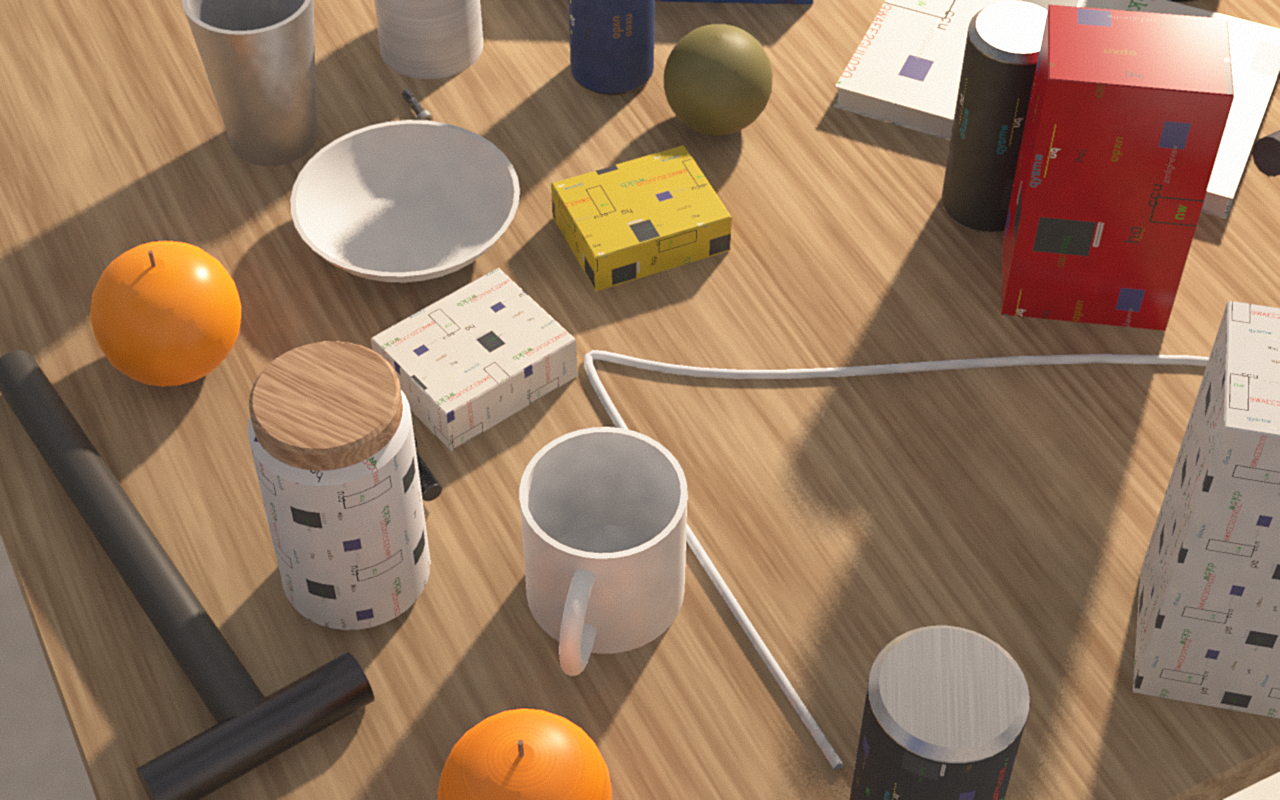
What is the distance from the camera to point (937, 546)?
100.7cm

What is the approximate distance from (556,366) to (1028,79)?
0.299 m

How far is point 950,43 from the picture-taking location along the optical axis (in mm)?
1247

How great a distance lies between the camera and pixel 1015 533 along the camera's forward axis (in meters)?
1.012

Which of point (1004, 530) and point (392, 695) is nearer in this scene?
point (392, 695)

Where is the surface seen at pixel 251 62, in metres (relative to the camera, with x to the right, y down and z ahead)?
(-0.222, -0.193, 1.125)

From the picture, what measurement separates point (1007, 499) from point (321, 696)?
36.7 cm

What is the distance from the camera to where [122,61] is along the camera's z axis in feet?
4.139

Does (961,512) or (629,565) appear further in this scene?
(961,512)

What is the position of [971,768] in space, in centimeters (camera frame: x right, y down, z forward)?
(13.4, 14.9, 79.4)

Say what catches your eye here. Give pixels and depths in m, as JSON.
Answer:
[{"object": "cup", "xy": [260, 73], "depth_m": 1.133}, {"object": "mug", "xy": [603, 514], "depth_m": 1.004}]

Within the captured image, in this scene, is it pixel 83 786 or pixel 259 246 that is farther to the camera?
pixel 83 786

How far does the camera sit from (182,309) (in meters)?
1.029

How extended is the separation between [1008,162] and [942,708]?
0.414 meters

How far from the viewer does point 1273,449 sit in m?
0.803

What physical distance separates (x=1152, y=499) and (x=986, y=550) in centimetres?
9.6

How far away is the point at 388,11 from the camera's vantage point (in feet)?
4.002

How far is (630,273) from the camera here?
3.695 ft
